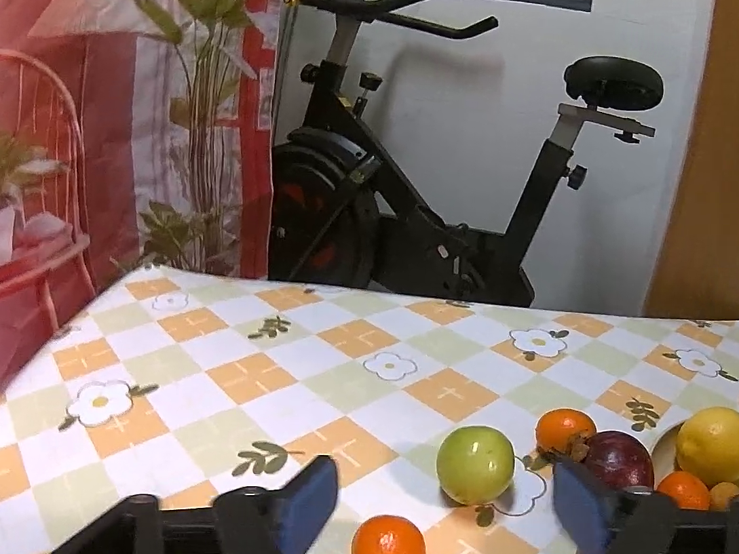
Of the small orange near (387, 544) and the green apple, the more distant from the viewpoint is the green apple.
Of the exercise bike and the purple fruit, the camera is closer to the purple fruit.
The estimated width of the green apple is 4.5 centimetres.
Straight-line distance, the exercise bike near (330, 171) to the small orange near (387, 544): 108.9 centimetres.
Measured point to point, the green apple near (474, 464) and the purple fruit near (617, 458) are 8.0 centimetres apart.
